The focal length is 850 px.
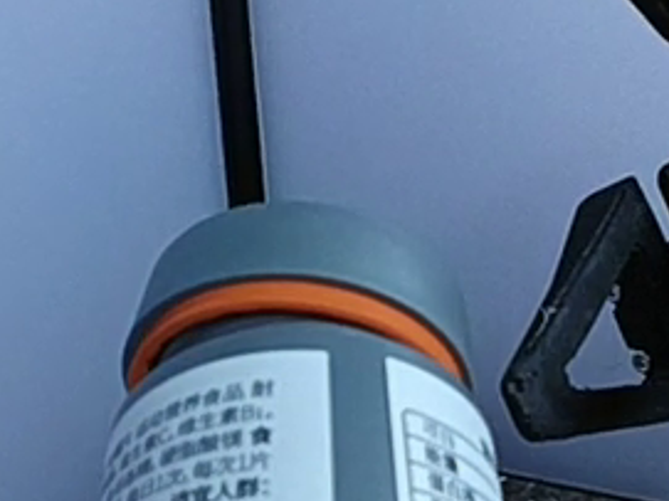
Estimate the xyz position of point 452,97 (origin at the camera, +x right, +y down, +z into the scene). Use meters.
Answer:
(0.112, -0.146, 0.793)

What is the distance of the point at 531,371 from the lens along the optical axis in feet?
0.574

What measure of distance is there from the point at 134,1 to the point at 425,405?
0.754m

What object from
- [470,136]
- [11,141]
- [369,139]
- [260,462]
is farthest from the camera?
[369,139]

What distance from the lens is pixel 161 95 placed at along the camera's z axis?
2.690 ft

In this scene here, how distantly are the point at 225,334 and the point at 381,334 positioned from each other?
0.019 m

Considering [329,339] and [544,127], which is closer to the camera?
[329,339]

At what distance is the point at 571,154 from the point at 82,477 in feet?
1.775

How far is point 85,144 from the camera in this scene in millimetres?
732

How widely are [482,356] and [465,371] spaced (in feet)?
2.459

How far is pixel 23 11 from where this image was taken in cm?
66.0

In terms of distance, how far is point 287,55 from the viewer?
0.876 m

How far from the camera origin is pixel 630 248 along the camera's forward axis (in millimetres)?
206

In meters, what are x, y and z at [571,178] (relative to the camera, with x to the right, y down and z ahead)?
(0.215, -0.068, 0.752)

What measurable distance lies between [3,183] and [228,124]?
30.2 centimetres

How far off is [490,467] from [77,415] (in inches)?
27.56

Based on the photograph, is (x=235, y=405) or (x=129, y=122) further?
(x=129, y=122)

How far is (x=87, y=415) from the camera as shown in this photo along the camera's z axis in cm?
75.0

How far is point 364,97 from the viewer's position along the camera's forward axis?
0.843 meters

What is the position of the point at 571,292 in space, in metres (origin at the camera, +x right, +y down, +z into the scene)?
(0.054, 0.009, 0.188)

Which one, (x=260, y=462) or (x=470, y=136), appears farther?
(x=470, y=136)

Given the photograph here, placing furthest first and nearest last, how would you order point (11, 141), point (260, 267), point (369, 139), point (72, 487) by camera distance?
point (369, 139) > point (72, 487) > point (11, 141) > point (260, 267)

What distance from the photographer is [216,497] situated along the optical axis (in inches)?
3.20
